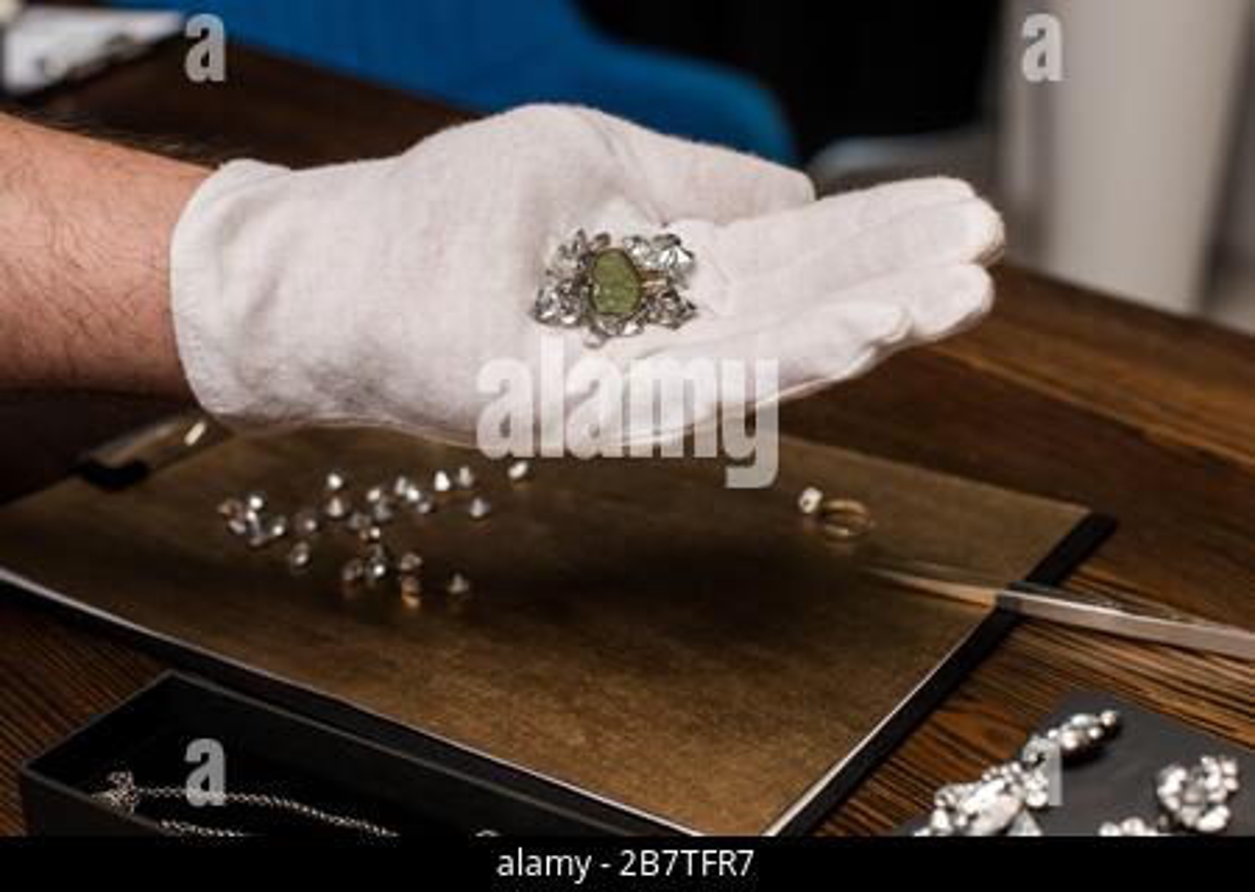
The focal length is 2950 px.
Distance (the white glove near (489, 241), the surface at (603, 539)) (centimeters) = 11.0
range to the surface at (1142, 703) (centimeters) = 75.0
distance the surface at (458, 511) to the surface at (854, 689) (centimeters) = 14.9
